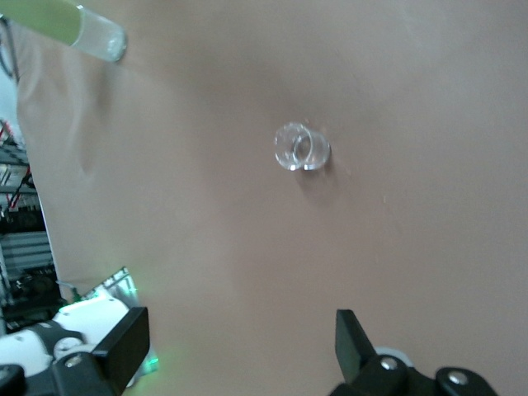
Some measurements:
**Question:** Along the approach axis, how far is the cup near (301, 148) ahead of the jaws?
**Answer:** 25.2 centimetres forward.

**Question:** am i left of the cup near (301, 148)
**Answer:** yes

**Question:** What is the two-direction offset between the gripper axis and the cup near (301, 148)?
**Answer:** 5.8 centimetres right, 9.6 centimetres up.

